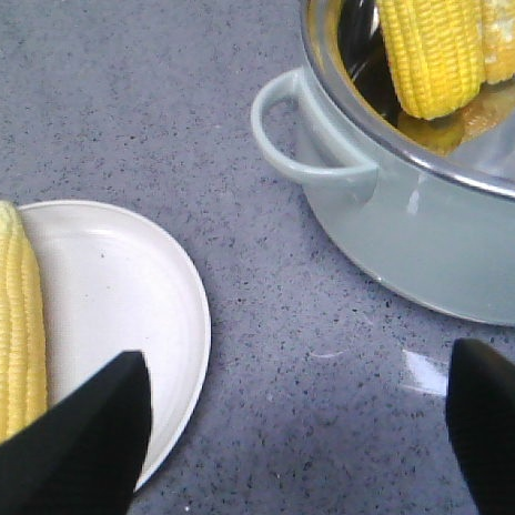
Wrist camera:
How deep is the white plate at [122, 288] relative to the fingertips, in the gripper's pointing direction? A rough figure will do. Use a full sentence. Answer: Depth-wise, along the approach, the white plate at [122, 288] lies in front of the fingers by 21 centimetres.
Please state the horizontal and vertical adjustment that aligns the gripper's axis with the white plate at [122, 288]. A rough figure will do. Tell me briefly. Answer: The gripper should go 10 centimetres left and 8 centimetres down.
